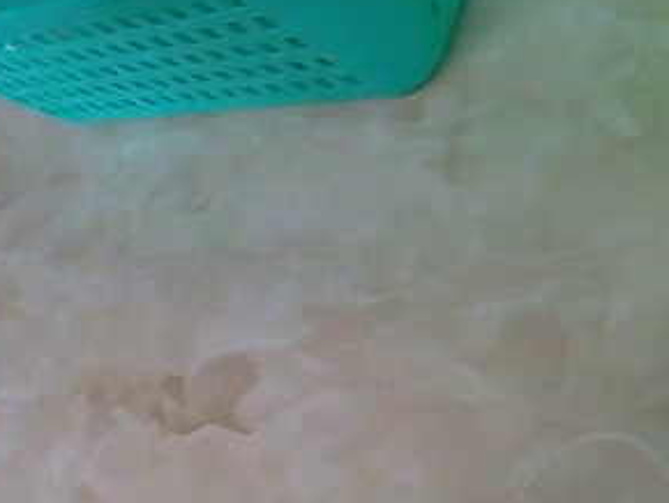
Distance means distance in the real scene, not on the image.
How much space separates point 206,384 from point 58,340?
0.275 feet

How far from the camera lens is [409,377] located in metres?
0.245

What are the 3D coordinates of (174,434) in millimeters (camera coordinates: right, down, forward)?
(-51, 58, 283)

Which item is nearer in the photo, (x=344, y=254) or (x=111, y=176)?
(x=344, y=254)

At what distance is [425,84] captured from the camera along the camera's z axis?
29.6 centimetres

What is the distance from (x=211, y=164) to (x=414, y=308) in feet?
0.382

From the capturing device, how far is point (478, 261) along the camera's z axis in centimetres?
25.1

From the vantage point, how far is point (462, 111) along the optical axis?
0.282 m

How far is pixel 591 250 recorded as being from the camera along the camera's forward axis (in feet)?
0.768

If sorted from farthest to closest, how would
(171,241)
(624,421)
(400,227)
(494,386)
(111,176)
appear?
1. (111,176)
2. (171,241)
3. (400,227)
4. (494,386)
5. (624,421)

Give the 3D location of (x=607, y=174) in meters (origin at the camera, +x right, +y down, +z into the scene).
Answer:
(0.071, -0.020, 0.243)

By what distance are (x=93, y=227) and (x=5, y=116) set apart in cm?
12.1

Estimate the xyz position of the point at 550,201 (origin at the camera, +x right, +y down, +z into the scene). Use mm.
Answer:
(58, -13, 248)

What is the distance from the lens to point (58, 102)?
0.366 meters

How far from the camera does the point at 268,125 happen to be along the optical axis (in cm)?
33.0

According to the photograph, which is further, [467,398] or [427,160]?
[427,160]

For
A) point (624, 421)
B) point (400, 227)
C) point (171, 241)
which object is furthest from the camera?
point (171, 241)

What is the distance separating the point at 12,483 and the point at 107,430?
0.154ft

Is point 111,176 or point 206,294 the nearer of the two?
point 206,294

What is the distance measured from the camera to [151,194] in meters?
0.349

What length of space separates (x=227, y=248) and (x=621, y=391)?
148 mm

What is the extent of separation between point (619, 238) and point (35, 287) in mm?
235

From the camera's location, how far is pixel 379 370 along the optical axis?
0.252 metres
